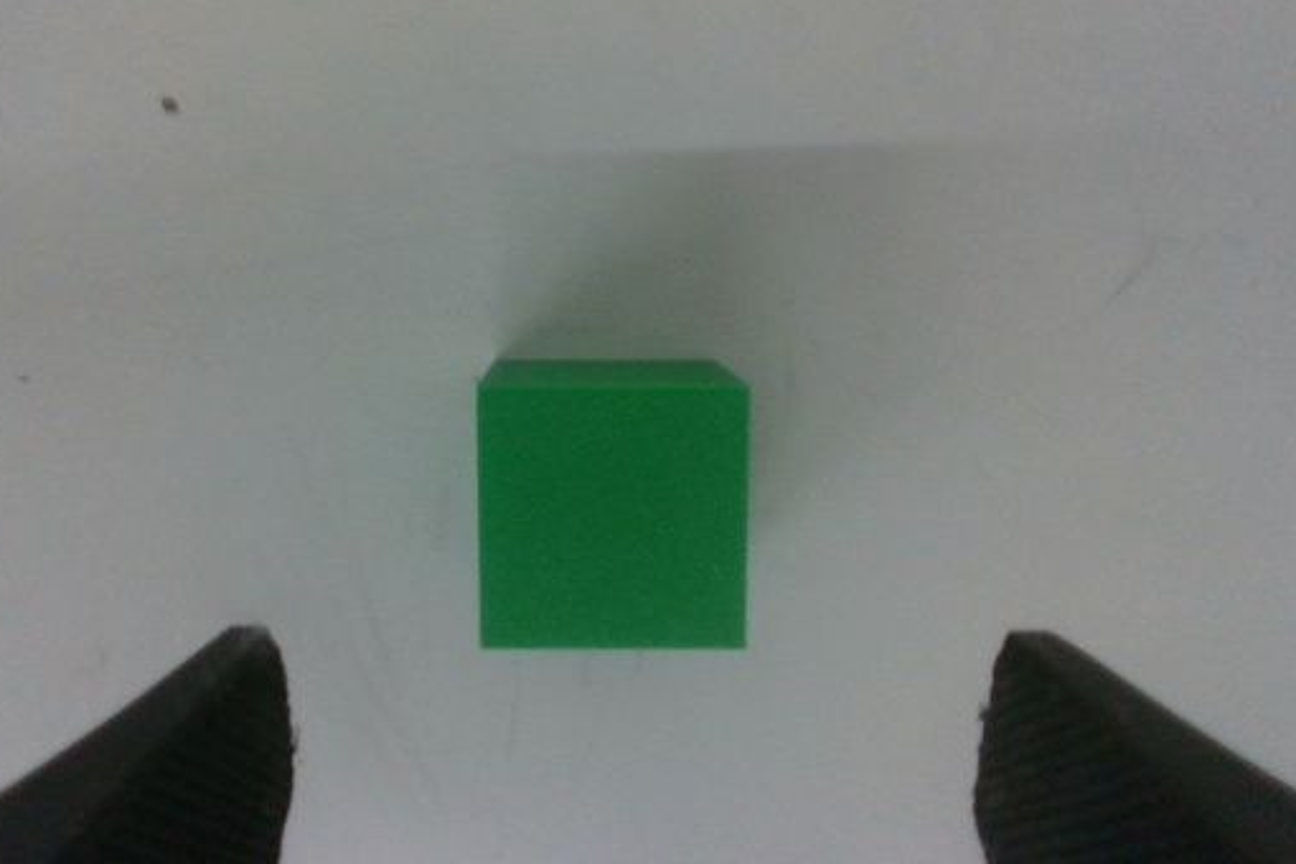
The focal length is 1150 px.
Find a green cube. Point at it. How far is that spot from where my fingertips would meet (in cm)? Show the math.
Where the fingertips would meet: pixel (636, 710), depth ≈ 11.9 cm
Green cube: pixel (611, 506), depth ≈ 20.2 cm
Forward = object depth - fingertip depth = 20.2 - 11.9 = 8.3 cm
Right of the fingertips ≈ 0.0 cm
Down from the fingertips ≈ -1.3 cm
Total distance = √(forward² + right² + down²) = √(8.3² + 0.0² + (-1.3)²) = 8.4 cm
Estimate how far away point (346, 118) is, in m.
0.243
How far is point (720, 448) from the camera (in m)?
0.202
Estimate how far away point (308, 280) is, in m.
0.248
